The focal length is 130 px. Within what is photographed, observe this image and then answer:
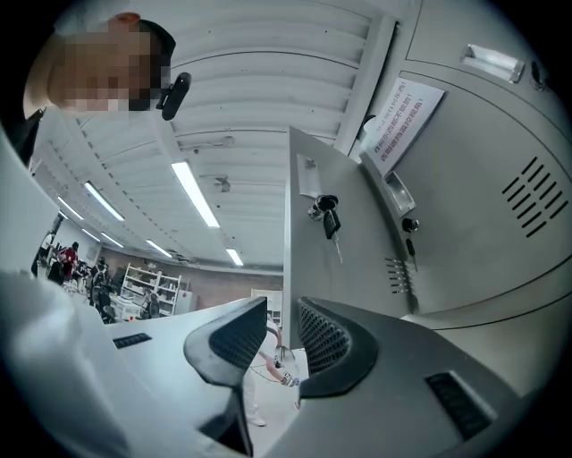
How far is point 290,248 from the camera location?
12.8cm

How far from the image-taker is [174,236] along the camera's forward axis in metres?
3.20

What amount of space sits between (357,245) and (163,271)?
252.68 inches

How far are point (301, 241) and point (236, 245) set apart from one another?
3684mm

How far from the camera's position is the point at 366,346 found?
0.04 metres

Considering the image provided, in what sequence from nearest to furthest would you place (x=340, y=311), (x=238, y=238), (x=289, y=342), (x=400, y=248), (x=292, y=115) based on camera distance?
(x=340, y=311), (x=289, y=342), (x=400, y=248), (x=292, y=115), (x=238, y=238)

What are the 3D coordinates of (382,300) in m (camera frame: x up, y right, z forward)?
(-0.092, 0.131, 0.145)

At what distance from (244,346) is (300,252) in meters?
0.09

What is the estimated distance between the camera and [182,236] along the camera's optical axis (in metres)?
3.19

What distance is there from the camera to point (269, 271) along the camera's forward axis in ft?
15.38

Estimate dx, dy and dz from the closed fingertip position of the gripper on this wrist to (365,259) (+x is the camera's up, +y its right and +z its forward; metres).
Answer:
(0.016, 0.113, 0.052)

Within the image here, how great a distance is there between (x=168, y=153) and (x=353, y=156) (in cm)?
198.4

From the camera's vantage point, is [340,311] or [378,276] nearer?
[340,311]

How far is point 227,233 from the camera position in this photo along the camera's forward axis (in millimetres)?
3023

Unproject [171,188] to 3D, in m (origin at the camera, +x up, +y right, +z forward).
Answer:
(0.708, -1.850, 1.780)

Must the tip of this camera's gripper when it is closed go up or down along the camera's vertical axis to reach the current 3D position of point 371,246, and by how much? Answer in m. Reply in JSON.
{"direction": "up", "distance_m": 0.031}

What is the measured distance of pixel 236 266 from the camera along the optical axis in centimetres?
462.1

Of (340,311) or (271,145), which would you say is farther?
(271,145)

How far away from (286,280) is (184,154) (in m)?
1.98

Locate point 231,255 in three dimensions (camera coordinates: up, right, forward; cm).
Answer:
(-61.7, -135.6, 330.3)

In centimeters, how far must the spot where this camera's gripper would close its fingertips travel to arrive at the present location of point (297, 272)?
2.9

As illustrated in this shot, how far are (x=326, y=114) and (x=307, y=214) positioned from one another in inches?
57.17

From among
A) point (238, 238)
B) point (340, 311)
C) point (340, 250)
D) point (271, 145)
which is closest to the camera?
point (340, 311)

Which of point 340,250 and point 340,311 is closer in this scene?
point 340,311

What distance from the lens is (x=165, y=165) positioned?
4.604 feet

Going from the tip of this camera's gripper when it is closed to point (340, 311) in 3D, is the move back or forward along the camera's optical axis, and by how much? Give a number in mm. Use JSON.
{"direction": "back", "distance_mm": 31}

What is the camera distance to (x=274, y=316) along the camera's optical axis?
12.964ft
